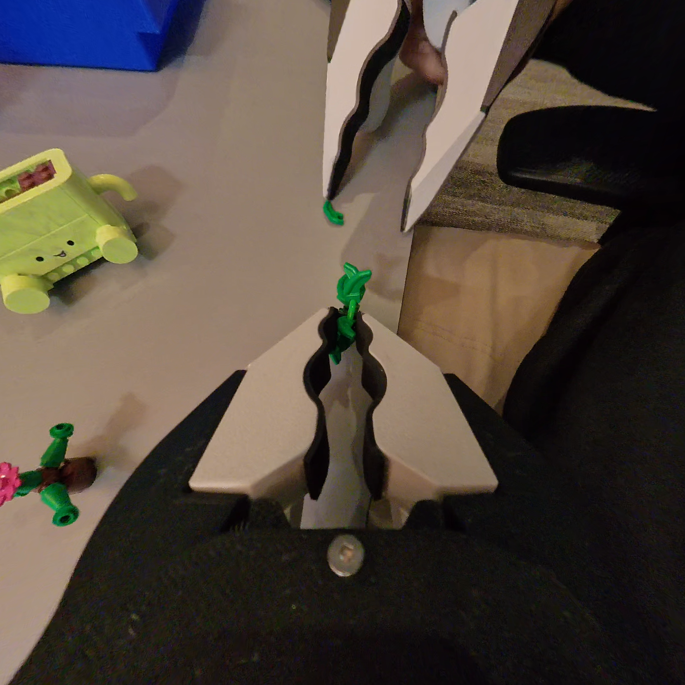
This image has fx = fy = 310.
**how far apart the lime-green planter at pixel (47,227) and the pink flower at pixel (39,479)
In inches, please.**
4 in.

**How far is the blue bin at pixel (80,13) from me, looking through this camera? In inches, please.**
8 in.

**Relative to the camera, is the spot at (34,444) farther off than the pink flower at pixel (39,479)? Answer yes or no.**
Yes.

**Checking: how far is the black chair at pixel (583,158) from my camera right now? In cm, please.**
21 cm.

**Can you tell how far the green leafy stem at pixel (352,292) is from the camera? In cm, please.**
14 cm.

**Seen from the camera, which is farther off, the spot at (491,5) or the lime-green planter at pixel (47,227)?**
The lime-green planter at pixel (47,227).

